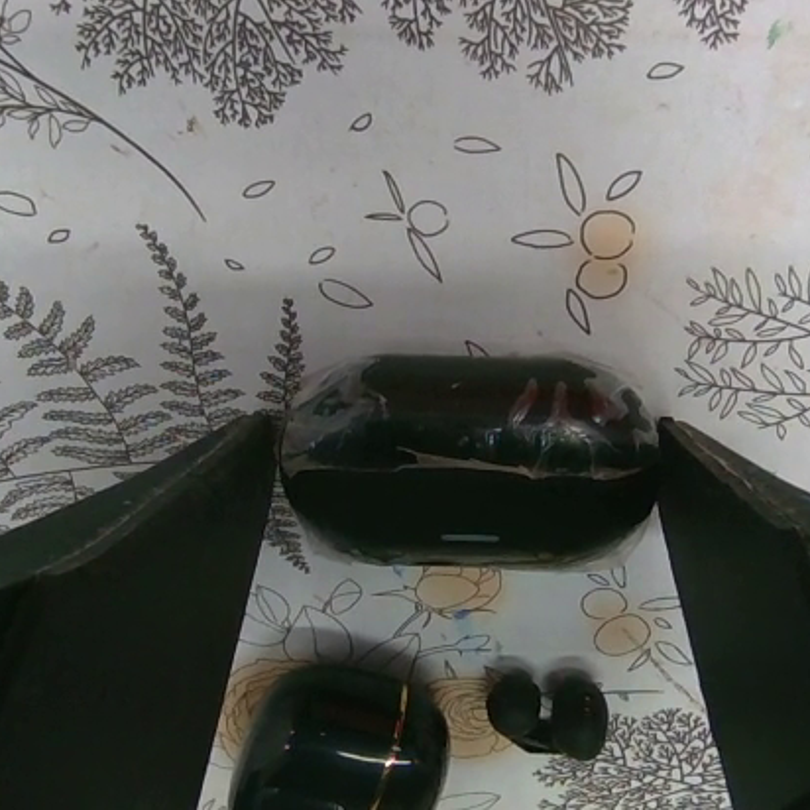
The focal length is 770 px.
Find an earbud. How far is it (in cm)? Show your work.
Pixel: (575, 732)
Endpoints: (489, 709), (606, 721)
Size in pixels = √((606 - 489)² + (721 - 709)²) = 118 px
Physical size ≈ 2.6 cm
Depth = focal length × physical size / size in pixels = 770 × 2.6 / 118 = 17.0 cm
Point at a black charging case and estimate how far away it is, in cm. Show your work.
Pixel: (417, 457)
Endpoints: (282, 461), (659, 461)
Size in pixels = 659 - 282 = 377 px
Physical size ≈ 6.3 cm
Depth = focal length × physical size / size in pixels = 770 × 6.3 / 377 = 12.9 cm
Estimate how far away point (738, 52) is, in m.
0.124
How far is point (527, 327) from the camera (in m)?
0.143
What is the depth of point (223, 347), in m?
0.144
